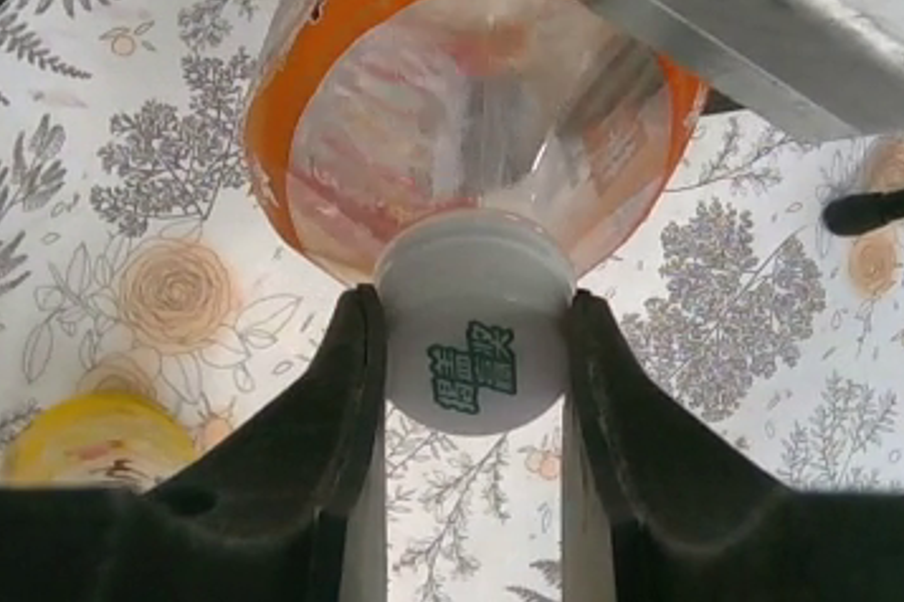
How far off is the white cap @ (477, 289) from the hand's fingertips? approx 1.3 centimetres
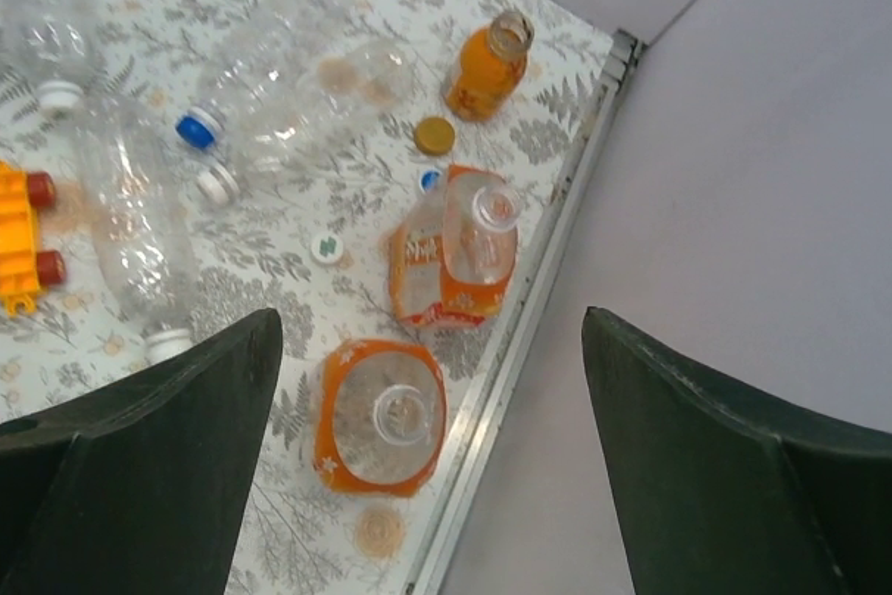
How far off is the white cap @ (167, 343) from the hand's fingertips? approx 33.2 centimetres
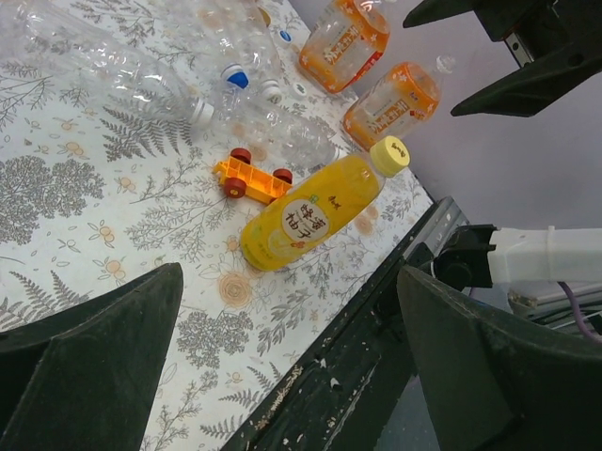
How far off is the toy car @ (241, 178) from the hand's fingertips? approx 33.2 centimetres
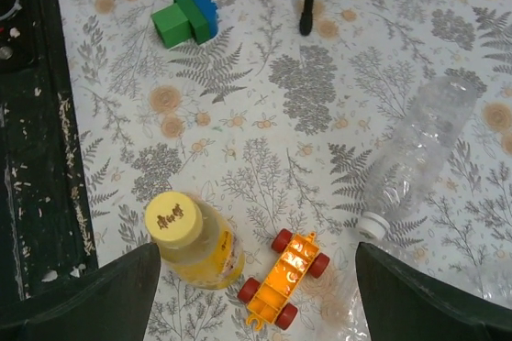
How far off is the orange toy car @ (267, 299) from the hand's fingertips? approx 24.3 centimetres
